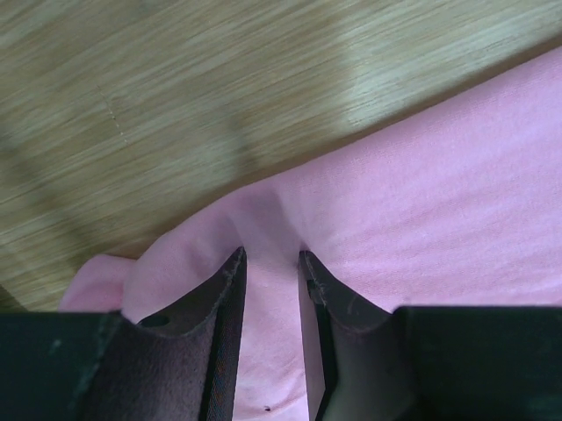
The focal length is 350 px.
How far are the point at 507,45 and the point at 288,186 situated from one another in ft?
0.28

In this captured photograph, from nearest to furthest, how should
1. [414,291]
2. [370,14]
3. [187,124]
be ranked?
1. [370,14]
2. [187,124]
3. [414,291]

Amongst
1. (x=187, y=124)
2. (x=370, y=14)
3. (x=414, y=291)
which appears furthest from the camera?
(x=414, y=291)

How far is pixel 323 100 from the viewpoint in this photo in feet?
0.39

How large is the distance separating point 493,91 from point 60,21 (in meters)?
0.14

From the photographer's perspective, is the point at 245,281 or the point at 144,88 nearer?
the point at 144,88

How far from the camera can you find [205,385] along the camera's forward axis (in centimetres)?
6.2

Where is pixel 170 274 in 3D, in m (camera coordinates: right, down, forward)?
(-0.047, 0.026, 0.147)

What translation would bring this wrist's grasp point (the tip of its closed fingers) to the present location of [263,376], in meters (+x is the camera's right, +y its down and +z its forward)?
(-0.005, 0.063, 0.019)

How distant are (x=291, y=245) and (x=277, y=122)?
0.172ft

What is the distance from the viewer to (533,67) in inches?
4.29

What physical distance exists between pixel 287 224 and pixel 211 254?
35 mm

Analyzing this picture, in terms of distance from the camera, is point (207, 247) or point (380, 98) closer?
point (380, 98)

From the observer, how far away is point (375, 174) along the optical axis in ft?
0.42

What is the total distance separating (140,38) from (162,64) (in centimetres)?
1.0

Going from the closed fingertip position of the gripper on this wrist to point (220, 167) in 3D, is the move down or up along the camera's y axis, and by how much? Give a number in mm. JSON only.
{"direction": "up", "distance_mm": 35}

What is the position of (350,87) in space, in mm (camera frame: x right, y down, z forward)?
(23, -42, 116)

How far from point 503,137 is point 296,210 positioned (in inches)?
3.10

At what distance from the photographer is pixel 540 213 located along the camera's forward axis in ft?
0.44

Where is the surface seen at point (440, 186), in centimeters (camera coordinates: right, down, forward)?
(6.0, -1.0, 13.1)

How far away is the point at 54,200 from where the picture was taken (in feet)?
0.48

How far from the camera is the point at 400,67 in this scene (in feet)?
0.36

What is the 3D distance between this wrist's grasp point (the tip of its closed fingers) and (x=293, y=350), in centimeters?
5.3

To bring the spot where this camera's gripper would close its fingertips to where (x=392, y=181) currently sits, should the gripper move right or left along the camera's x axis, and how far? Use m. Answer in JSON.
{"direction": "right", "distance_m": 0.045}

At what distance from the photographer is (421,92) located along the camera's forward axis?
115 millimetres

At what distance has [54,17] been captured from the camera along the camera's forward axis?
0.11 meters

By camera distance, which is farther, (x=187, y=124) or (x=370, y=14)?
(x=187, y=124)
